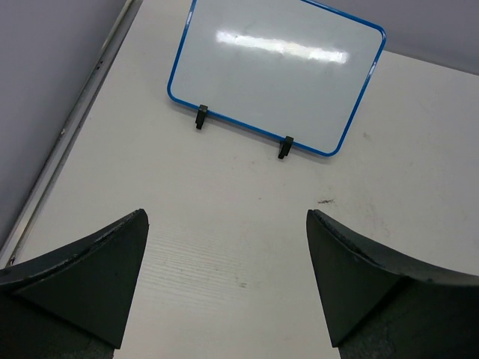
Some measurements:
From the end effector fingertips to the whiteboard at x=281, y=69 it is 0.38 metres.
